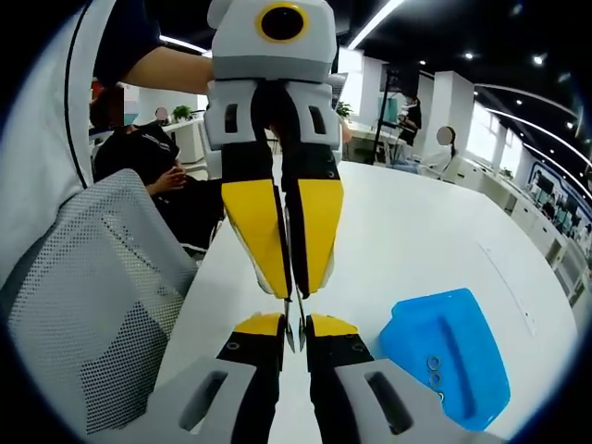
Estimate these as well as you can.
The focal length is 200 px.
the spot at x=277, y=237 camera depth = 7.3 centimeters
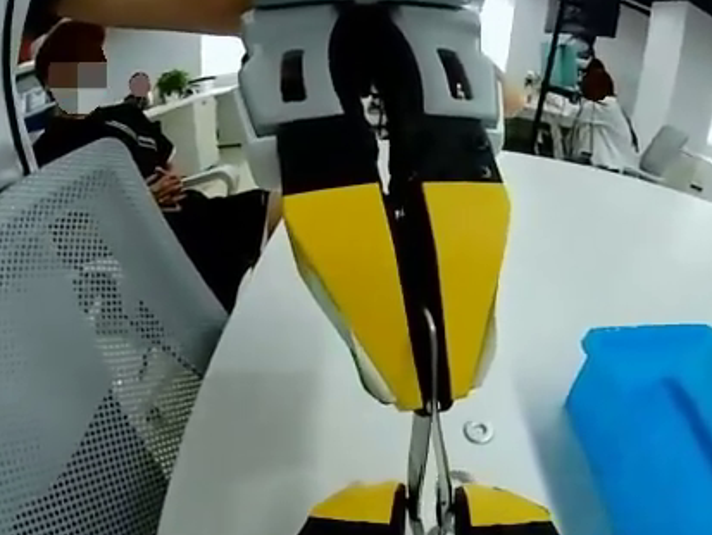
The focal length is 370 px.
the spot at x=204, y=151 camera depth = 305.3 centimeters
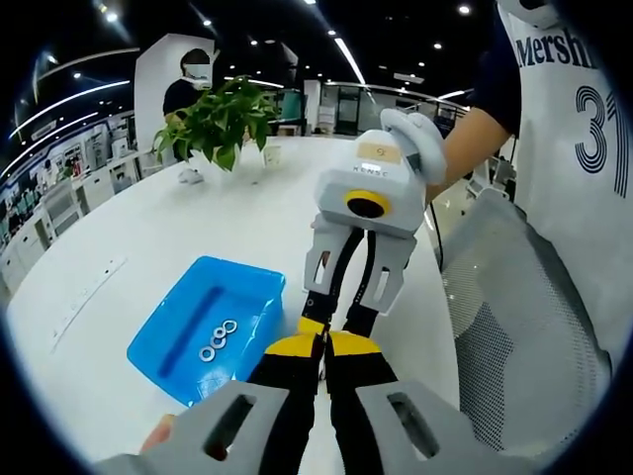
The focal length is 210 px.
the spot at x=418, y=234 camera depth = 41.3 centimeters
